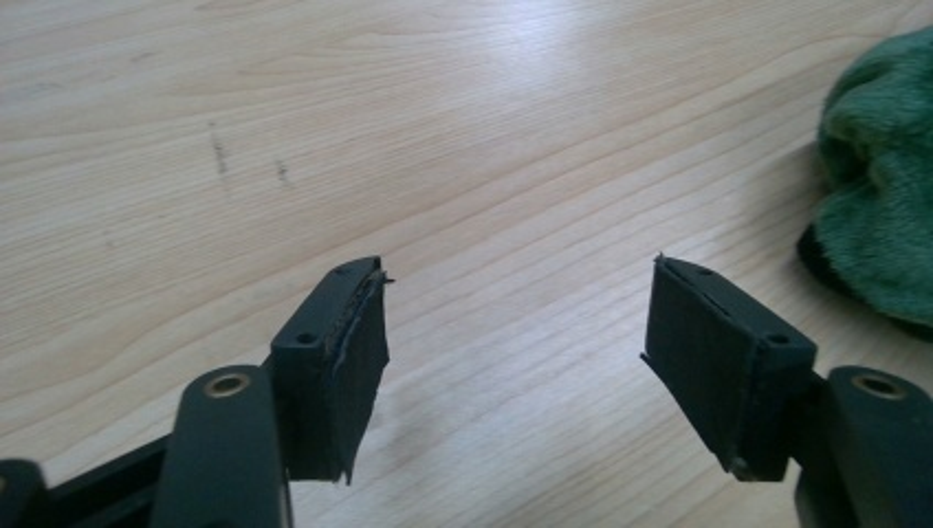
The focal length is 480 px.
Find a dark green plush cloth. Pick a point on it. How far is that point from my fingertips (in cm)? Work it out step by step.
Where the fingertips would meet: pixel (510, 291), depth ≈ 11.2 cm
Dark green plush cloth: pixel (872, 225), depth ≈ 14.3 cm
Forward = object depth - fingertip depth = 14.3 - 11.2 = 3.1 cm
Right of the fingertips ≈ 11.3 cm
Down from the fingertips ≈ -1.8 cm
Total distance = √(forward² + right² + down²) = √(3.1² + 11.3² + (-1.8)²) = 11.9 cm
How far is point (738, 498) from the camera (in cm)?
12.9
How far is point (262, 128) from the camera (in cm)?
19.1
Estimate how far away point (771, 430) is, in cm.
7.1
